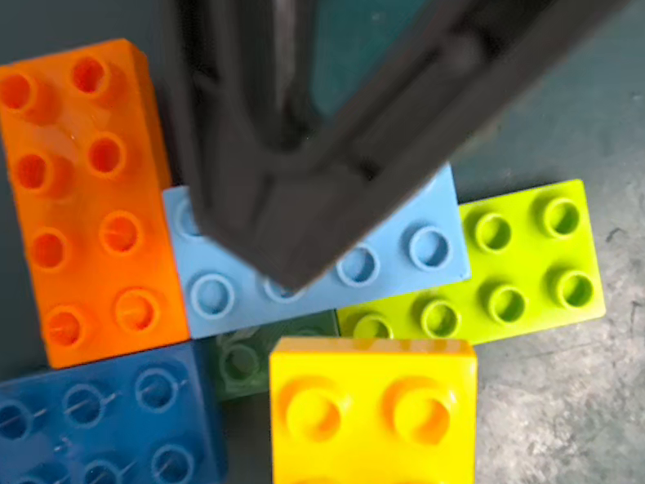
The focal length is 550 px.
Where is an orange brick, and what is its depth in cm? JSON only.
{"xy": [72, 103], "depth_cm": 11.6}
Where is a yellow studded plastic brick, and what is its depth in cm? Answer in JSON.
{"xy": [371, 402], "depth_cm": 8.5}
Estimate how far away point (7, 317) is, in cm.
13.8
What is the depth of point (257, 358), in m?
0.130
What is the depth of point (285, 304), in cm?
11.8
